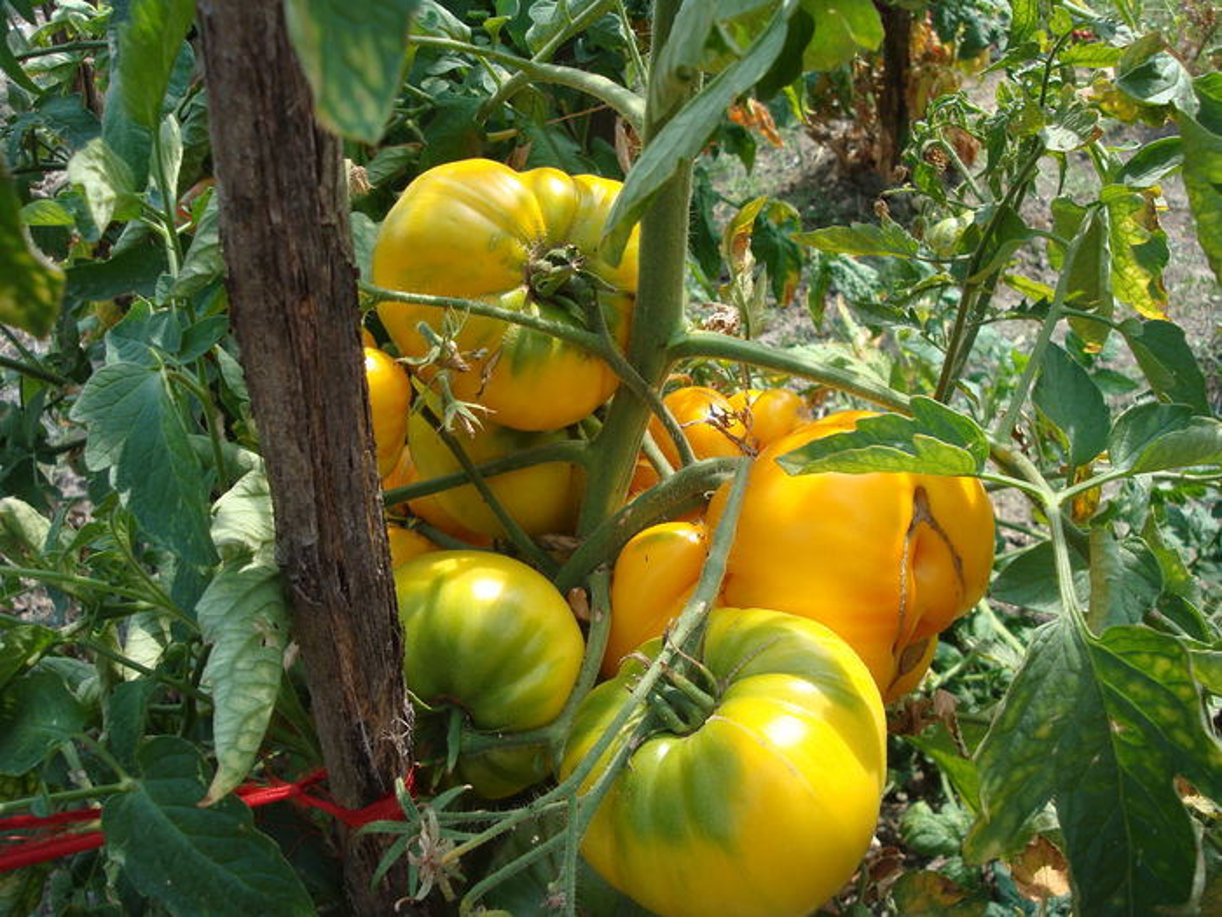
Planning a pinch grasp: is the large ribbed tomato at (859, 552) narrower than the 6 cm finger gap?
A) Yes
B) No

B)

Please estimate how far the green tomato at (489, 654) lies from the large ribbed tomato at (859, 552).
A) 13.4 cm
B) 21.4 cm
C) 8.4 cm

A)

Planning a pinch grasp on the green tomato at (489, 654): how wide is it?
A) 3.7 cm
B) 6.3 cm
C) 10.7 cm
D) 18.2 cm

B)

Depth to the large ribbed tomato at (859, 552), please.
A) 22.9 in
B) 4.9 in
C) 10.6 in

A)

